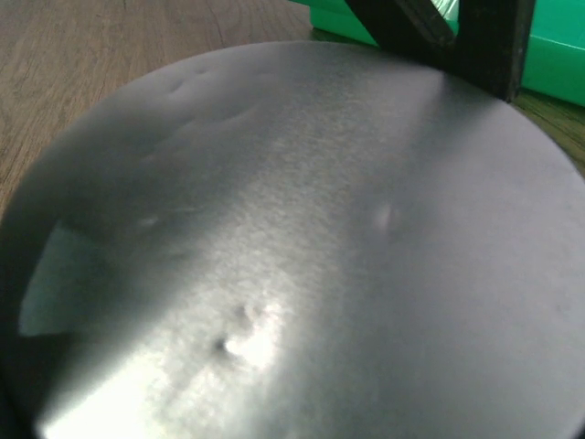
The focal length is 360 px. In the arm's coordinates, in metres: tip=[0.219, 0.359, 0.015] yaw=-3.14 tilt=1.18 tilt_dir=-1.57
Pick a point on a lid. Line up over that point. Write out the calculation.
Lid: at (292, 238)
Going straight down, the gripper lands at: (296, 348)
Offset right in the image ≈ -0.001 m
Offset up in the image ≈ -0.013 m (measured in the arm's xy plane; from this camera angle, the point appears above the landing spot)
Image right, in the arm's axes = (cos(yaw), sin(yaw)) = (cos(-3.14), sin(-3.14)) = (-1.000, -0.002)
Image up, in the arm's axes = (-sin(yaw), cos(yaw)) = (0.002, -1.000)
Move = offset right × image right + offset up × image up = -0.001 × (-1.000, -0.002) + (-0.013) × (0.002, -1.000) = (0.001, 0.013) m
Goal = tip + move = (0.219, 0.359) + (0.001, 0.013) = (0.220, 0.372) m
Length of the move = √(0.001² + 0.013²) = 0.013 m
Lined up to begin with (within 0.02 m)? 0.013 < 0.02, so yes
